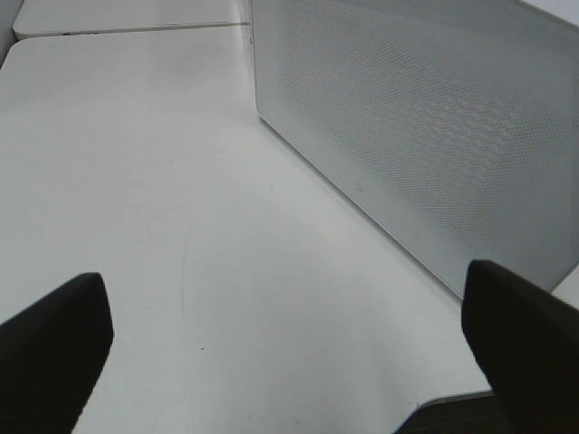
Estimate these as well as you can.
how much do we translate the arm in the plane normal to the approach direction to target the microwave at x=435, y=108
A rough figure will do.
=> right: 104 millimetres, up: 20 millimetres
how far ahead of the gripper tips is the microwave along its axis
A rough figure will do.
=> 206 millimetres
